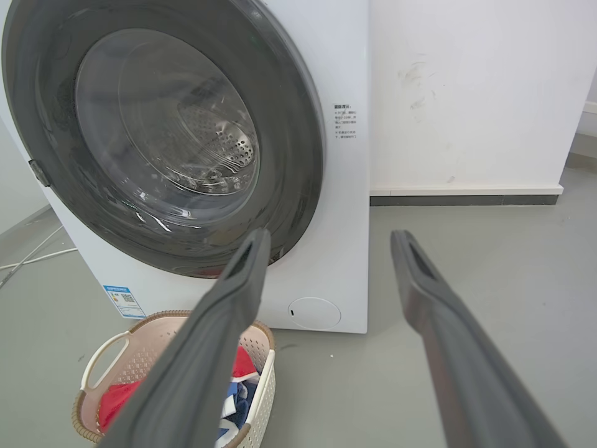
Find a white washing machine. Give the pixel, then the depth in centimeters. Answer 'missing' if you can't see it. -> (344, 248), 54.0 centimetres
